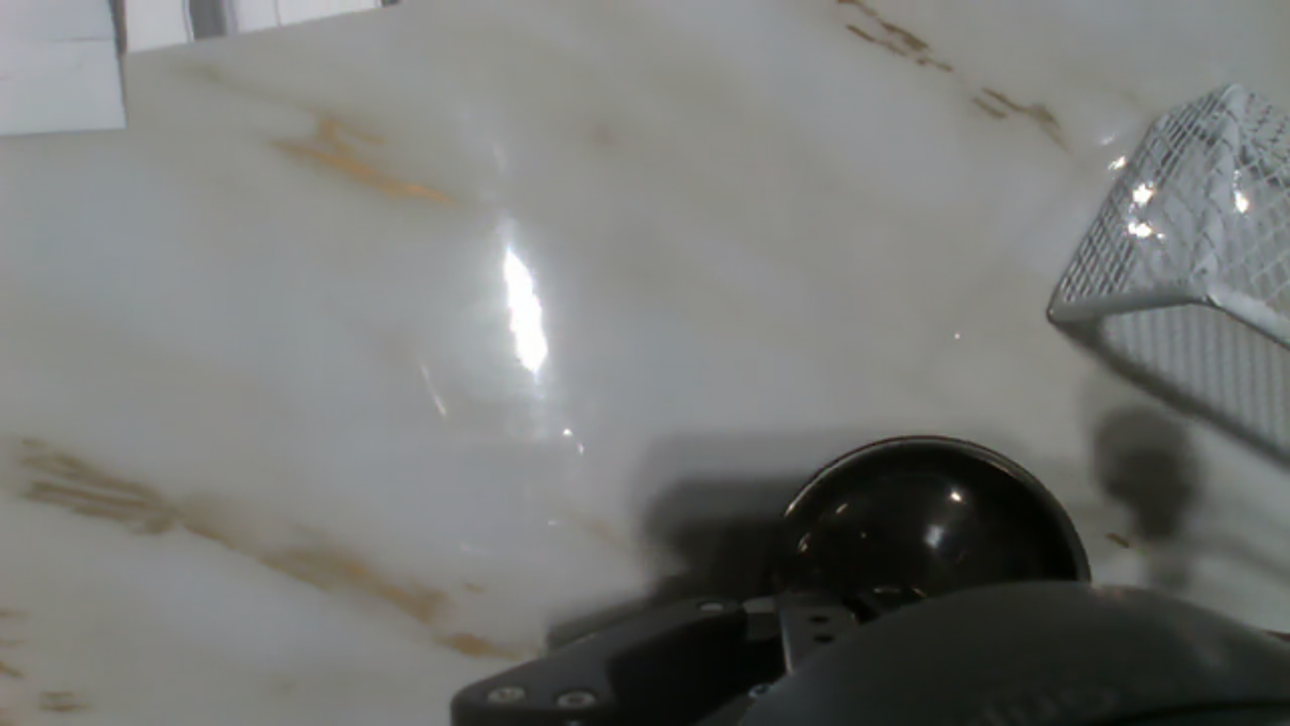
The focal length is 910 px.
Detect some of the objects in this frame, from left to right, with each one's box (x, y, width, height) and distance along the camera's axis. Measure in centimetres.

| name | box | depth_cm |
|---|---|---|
| black bowl | [772, 436, 316, 179] | 21.4 |
| silver wire mesh basket | [1048, 85, 242, 375] | 17.8 |

